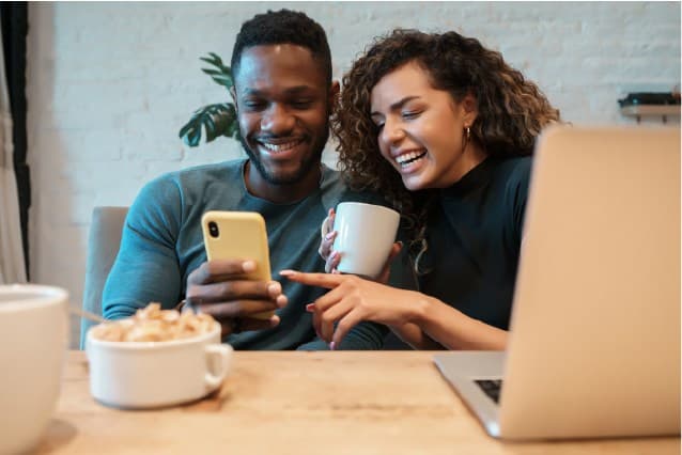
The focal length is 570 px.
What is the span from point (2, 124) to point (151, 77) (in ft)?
1.87

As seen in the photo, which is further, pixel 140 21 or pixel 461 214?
pixel 140 21

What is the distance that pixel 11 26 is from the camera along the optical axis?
218cm

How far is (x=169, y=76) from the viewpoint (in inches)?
90.5

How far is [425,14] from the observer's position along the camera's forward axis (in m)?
2.37

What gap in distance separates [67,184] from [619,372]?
234 cm

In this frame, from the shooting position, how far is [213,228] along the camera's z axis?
0.67 meters

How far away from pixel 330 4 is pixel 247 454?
2.23 m

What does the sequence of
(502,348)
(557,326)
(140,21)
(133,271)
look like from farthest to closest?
1. (140,21)
2. (133,271)
3. (502,348)
4. (557,326)

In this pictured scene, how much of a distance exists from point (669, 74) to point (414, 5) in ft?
3.70

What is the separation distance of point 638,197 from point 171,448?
1.15 ft

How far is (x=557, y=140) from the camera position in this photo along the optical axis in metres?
0.33

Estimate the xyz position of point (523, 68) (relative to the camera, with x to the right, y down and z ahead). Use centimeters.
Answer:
(77, -67, 238)

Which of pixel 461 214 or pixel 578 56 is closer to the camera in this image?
pixel 461 214

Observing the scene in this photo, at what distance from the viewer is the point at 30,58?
226 cm

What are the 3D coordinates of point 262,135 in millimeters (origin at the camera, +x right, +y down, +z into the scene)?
(-156, -184, 1125)

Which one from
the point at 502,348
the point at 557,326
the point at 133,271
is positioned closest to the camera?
the point at 557,326

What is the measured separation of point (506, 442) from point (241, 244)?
15.3 inches

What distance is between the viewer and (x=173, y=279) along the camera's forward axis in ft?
3.55

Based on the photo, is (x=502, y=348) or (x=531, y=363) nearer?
(x=531, y=363)

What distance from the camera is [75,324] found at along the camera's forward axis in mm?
2209

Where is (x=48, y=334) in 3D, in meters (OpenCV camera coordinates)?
(-0.19, 0.07, 0.37)

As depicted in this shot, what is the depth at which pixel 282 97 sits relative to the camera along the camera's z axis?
3.61 feet
